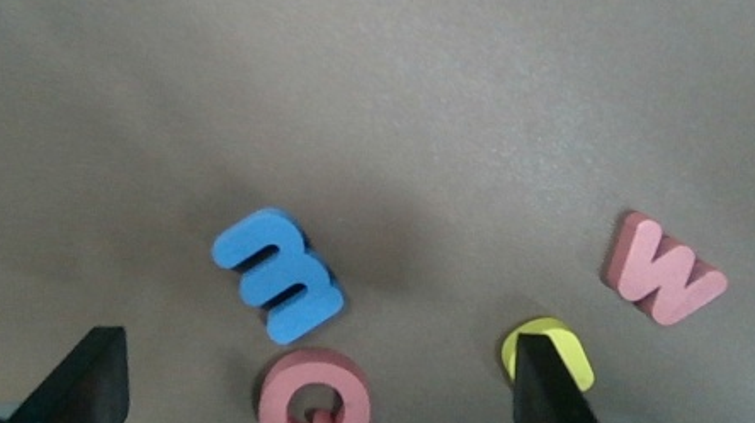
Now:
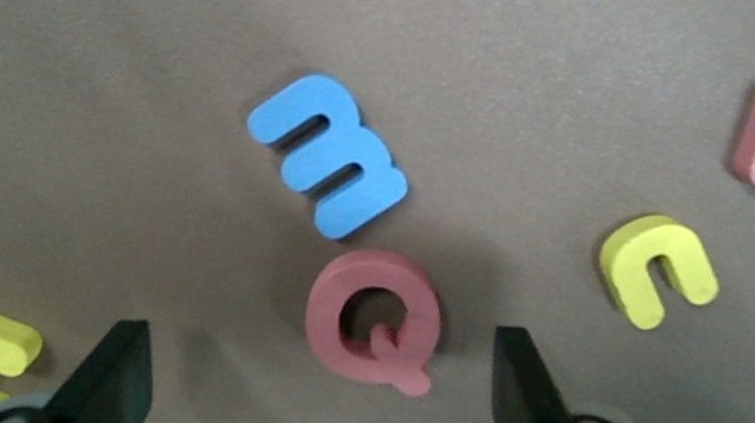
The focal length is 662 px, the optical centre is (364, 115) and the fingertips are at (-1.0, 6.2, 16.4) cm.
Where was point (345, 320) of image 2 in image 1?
[291, 410]
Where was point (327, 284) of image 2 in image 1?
[276, 380]
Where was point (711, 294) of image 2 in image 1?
[589, 383]
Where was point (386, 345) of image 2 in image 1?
out of view
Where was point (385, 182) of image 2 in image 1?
[325, 298]
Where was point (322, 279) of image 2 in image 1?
[272, 376]
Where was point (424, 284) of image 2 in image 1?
[357, 378]
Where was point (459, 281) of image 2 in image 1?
[386, 374]
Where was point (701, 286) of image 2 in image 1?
[582, 376]
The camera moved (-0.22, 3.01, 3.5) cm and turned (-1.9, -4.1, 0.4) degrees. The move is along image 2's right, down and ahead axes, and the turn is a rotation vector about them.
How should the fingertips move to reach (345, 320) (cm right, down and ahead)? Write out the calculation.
In image 1: (291, 410)
Lens distortion: small
With the camera's turn undone = (291, 410) rotated by (1.9, 4.1, -0.4) degrees = (341, 383)
Shift in y = 383 − 320 = 63 px
Pixels from centre = 383 − 115 = 268 px
Depth = (focal length × move down − pixels from centre × move ahead) / shift = (662 × 3.01 − 268 × 3.5) / 63 = (1992.62 − 938) / 63 = 1054.62 / 63 = 16.7 cm
Right of the camera = (x − centre x) × depth / focal length = (345 − 364) × 16.7 / 662 = -0.5 cm
Down from the camera = (y − centre y) × depth / focal length = (320 − 115) × 16.7 / 662 = 5.2 cm
Offset = (right, down, depth) − fingertips = (-0.5, 5.2, 16.7) − (-1.0, 6.2, 16.4) = (0.5, -1.0, 0.3) cm
Between the fingers? yes
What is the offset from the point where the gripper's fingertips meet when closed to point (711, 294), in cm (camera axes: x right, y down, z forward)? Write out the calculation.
In image 1: (589, 383)
Lens distortion: small
With the camera's turn undone = (589, 383) rotated by (1.9, 4.1, -0.4) degrees = (642, 363)
Shift in x = 642 − 711 = -69 px
Pixels from centre = 642 − 364 = 278 px
Depth = (focal length × move right − pixels from centre × move ahead) / shift = (662 × (-0.22) − 278 × 3.5) / (-69) = (-145.64 − 973) / (-69) = -1118.64 / (-69) = 16.2 cm
Right of the camera = (x − centre x) × depth / focal length = (711 − 364) × 16.2 / 662 = 8.5 cm
Down from the camera = (y − centre y) × depth / focal length = (294 − 115) × 16.2 / 662 = 4.4 cm
Offset = (right, down, depth) − fingertips = (8.5, 4.4, 16.2) − (-1.0, 6.2, 16.4) = (9.5, -1.8, -0.2) cm
Between the fingers? no
